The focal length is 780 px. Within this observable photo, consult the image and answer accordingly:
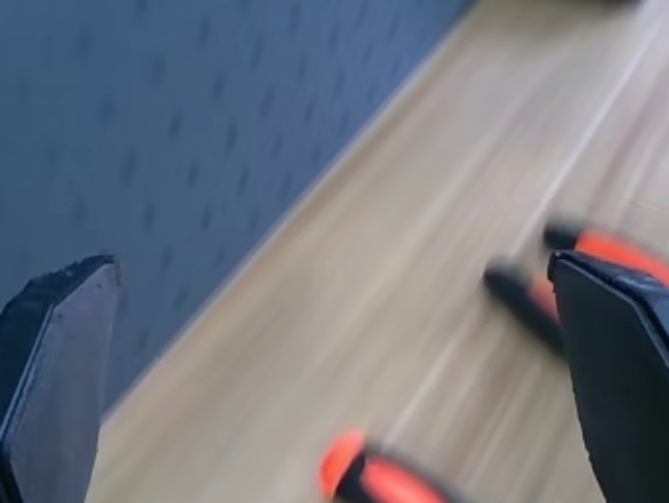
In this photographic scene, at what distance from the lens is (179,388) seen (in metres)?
0.298

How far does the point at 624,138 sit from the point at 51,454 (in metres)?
0.325

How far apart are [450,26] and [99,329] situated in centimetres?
35.5

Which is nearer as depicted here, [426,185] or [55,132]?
[55,132]

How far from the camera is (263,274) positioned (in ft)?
1.088

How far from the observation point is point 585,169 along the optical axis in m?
0.351

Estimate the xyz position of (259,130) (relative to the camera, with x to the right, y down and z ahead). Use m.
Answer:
(-0.031, -0.049, 0.312)

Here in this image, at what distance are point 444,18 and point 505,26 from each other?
3.8cm

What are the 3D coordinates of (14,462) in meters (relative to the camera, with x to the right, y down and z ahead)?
(-0.035, 0.023, 0.082)

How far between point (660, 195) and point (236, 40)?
0.191 meters

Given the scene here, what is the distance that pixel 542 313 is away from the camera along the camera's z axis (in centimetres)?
29.2

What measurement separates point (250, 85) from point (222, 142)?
2.5cm

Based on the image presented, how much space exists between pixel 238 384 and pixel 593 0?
30.1 centimetres

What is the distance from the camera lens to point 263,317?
0.317 metres

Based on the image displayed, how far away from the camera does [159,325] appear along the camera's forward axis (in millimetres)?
301

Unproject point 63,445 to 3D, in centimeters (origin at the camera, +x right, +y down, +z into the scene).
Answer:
(-3.5, 2.5, 9.9)

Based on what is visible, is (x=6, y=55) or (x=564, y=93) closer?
(x=6, y=55)

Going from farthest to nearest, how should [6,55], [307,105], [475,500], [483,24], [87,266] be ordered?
[483,24] > [307,105] > [475,500] > [6,55] > [87,266]

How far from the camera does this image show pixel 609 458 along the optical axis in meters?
0.106

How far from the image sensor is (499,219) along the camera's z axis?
0.337 metres

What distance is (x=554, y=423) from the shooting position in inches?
10.73

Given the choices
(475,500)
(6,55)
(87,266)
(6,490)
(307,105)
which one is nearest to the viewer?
(6,490)

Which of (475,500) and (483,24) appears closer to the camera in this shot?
(475,500)
